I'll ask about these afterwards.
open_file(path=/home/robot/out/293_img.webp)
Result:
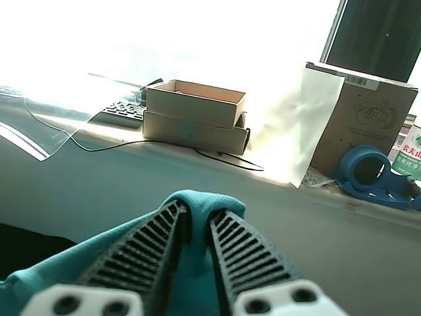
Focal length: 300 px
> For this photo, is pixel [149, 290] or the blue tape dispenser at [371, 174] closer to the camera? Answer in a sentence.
Weighing pixel [149, 290] against the blue tape dispenser at [371, 174] for camera distance, the nearer is pixel [149, 290].
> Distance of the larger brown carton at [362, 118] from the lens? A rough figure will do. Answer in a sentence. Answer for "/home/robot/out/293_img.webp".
The scene depth at the larger brown carton at [362, 118] is 58cm.
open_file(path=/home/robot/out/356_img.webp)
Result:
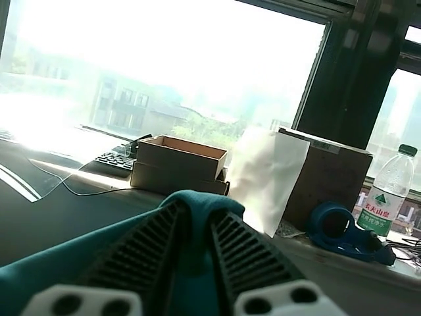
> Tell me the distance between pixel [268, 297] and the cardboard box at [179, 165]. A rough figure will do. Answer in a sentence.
The distance from pixel [268, 297] to the cardboard box at [179, 165] is 53cm.
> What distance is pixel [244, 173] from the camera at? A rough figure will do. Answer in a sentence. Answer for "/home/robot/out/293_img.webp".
Measured from the camera, pixel [244, 173] is 55cm away.
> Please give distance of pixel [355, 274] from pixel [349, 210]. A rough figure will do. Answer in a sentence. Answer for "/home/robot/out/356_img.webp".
Pixel [355, 274] and pixel [349, 210] sit about 14cm from each other.
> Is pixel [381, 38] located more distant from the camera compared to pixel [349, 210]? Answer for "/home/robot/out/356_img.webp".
yes
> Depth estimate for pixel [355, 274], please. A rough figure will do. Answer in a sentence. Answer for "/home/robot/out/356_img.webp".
The camera's distance to pixel [355, 274] comes out to 58cm.
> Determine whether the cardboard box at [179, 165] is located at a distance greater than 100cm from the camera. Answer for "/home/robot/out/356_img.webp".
no
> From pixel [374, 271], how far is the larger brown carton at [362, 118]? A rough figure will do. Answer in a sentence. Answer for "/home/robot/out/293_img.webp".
Pixel [374, 271] and the larger brown carton at [362, 118] are 29cm apart.
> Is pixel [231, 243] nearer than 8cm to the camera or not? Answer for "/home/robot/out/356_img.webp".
no
